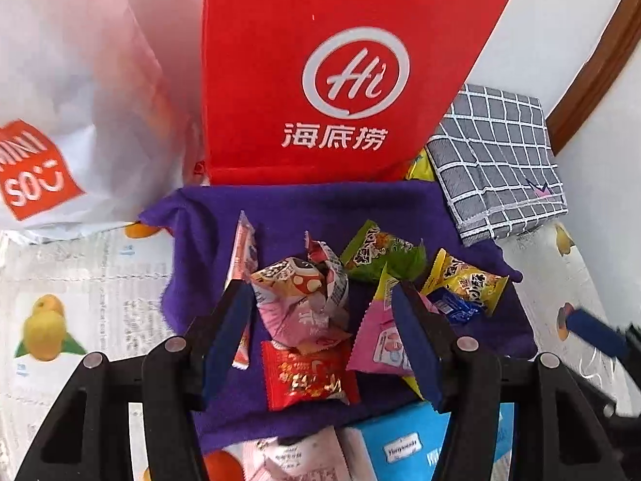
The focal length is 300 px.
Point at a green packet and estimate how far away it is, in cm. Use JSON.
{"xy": [373, 248], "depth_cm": 26.3}
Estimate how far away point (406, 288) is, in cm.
11.4
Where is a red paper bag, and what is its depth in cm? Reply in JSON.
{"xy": [346, 31], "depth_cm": 17.1}
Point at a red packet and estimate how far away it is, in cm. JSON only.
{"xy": [295, 377], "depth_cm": 19.4}
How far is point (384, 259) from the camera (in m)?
0.26
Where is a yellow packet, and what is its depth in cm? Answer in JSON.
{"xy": [475, 285], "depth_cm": 25.1}
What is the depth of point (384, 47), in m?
0.19
